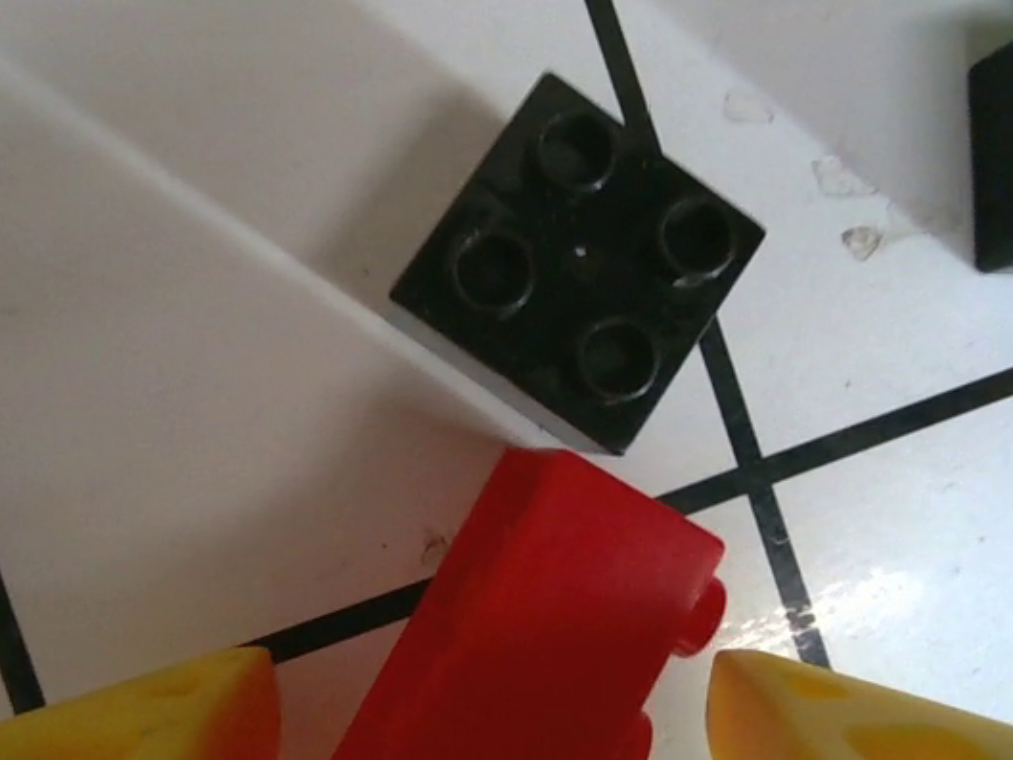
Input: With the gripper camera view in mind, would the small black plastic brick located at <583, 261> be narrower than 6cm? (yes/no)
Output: yes
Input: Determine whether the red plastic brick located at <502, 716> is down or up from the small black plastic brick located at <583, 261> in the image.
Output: down
